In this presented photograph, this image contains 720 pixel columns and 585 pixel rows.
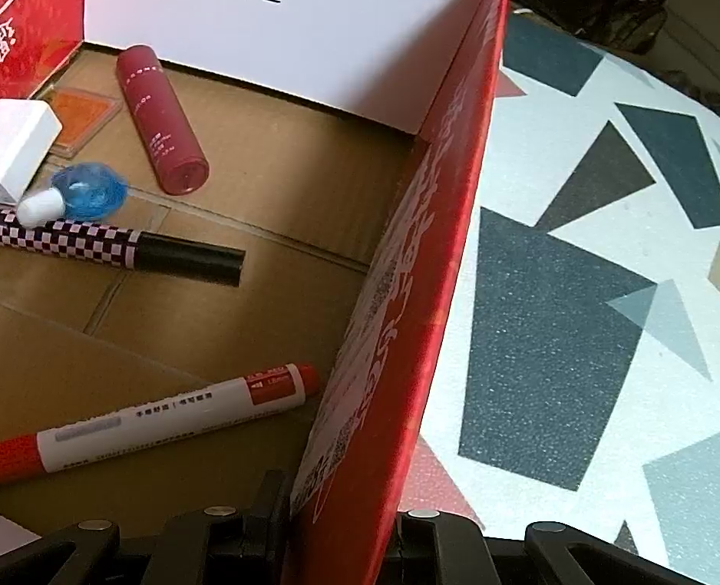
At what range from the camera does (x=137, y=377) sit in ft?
0.652

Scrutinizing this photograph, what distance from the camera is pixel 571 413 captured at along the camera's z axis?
0.242 metres

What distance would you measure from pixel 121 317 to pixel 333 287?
0.087m

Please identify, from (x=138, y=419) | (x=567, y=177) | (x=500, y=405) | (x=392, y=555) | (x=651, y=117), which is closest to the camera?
(x=392, y=555)

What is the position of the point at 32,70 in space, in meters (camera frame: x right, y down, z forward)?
(-0.166, -0.120, 0.244)

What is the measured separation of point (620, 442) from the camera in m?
0.240

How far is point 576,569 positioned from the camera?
0.068 m

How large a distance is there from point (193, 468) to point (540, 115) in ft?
1.033

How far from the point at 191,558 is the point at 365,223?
20.1cm

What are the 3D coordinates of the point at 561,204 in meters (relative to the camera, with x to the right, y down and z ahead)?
(0.118, -0.053, 0.318)

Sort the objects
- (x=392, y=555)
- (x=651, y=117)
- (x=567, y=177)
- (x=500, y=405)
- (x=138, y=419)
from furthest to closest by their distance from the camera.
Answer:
(x=651, y=117) > (x=567, y=177) > (x=500, y=405) > (x=138, y=419) > (x=392, y=555)

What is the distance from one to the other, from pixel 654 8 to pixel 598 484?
98.8cm

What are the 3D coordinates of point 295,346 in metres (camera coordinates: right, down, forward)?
(-0.025, 0.021, 0.217)

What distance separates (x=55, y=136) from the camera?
0.788 feet

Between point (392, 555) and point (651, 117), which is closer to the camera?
point (392, 555)

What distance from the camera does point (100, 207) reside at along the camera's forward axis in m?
0.226

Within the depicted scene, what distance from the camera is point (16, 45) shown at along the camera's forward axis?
0.220m

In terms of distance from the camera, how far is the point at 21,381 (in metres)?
0.186

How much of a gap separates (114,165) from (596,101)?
34.6 cm

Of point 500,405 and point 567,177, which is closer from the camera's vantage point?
point 500,405

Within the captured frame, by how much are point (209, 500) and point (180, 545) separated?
113 mm

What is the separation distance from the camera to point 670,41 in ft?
3.166

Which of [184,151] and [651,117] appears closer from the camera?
[184,151]
